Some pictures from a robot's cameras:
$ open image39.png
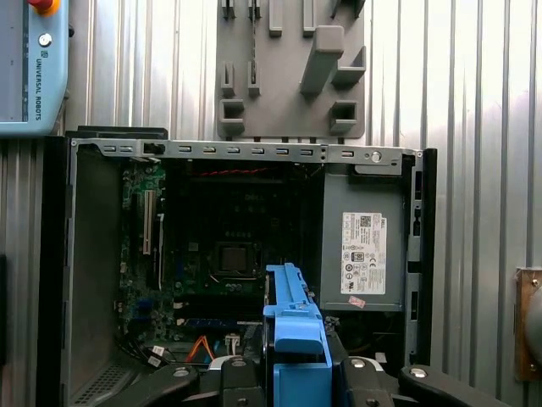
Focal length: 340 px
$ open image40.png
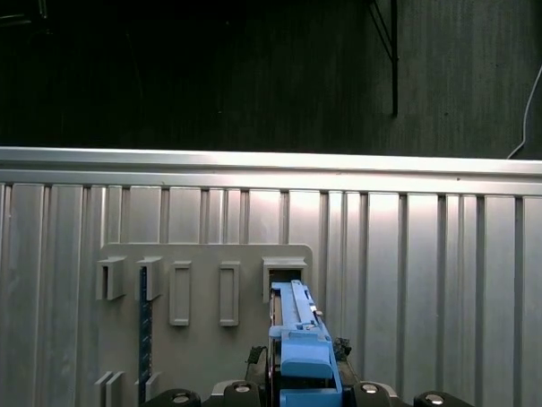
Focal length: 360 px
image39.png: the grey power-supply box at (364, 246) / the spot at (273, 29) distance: 13 in
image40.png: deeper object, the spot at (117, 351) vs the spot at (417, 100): the spot at (417, 100)
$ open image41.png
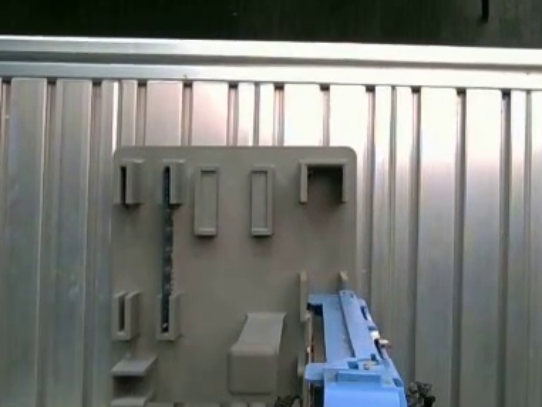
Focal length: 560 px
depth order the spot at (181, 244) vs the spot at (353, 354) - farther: the spot at (181, 244)
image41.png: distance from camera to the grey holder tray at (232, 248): 19 in
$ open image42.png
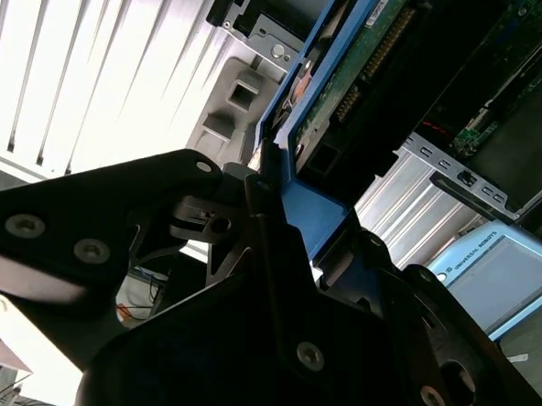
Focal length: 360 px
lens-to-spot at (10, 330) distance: 3 in
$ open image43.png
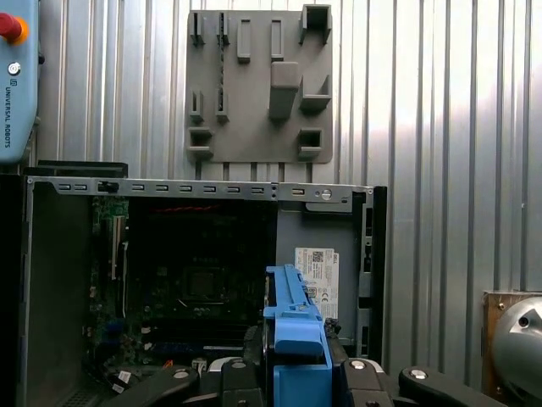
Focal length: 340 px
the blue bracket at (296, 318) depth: 6 in
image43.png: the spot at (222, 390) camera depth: 4 in
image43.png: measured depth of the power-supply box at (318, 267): 13 in
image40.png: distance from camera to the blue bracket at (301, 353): 5 in
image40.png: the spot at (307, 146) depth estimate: 44 in
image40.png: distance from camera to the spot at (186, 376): 13 in
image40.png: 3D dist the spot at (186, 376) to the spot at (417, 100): 43 in
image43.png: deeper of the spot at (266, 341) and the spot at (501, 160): the spot at (501, 160)
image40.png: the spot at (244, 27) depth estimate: 45 in
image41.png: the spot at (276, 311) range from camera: 19 in
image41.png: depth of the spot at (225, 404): 19 in
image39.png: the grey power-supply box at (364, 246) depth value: 13 in
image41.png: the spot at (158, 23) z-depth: 52 in
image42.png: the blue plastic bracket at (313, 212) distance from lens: 5 in
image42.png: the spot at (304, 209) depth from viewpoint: 5 in
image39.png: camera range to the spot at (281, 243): 18 in
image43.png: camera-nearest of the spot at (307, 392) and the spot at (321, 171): the spot at (307, 392)
